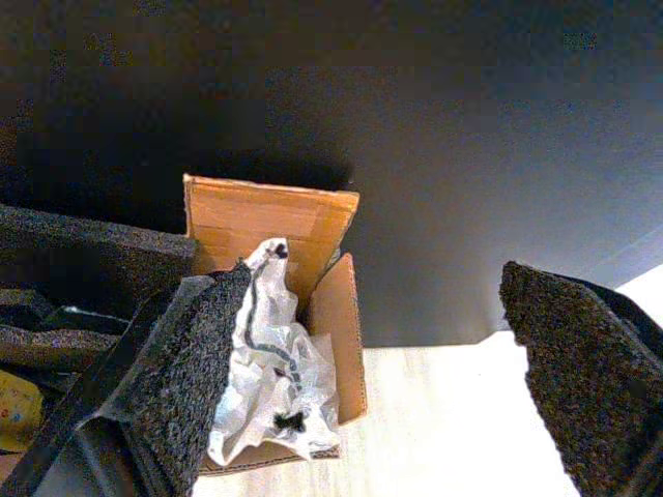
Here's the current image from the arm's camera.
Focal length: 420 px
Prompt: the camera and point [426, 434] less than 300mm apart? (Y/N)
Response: N.

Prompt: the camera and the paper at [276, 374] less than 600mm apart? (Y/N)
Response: Y.

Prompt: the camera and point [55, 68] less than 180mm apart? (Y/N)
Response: N.

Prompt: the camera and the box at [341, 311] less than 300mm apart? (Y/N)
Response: N.

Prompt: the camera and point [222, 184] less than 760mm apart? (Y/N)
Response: Y.

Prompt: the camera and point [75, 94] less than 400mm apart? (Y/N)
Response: Y.

